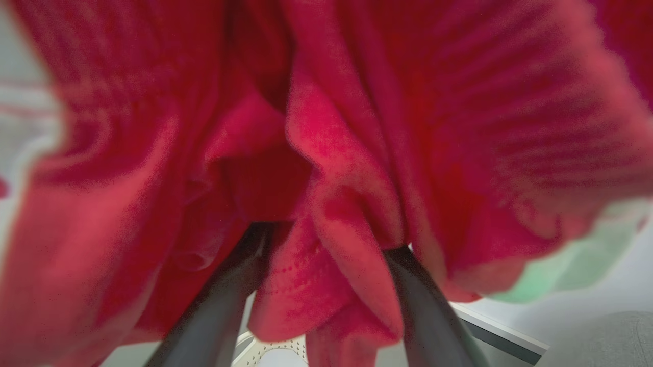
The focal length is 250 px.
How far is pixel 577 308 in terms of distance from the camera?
17.24 inches

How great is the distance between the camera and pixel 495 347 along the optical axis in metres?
0.562

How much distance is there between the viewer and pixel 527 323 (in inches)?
20.10

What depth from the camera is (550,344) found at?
0.496 m

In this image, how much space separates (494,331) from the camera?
556 mm

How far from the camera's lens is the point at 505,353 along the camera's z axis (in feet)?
1.799

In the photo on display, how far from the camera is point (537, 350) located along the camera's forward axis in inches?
20.00

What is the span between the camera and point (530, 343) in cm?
51.2
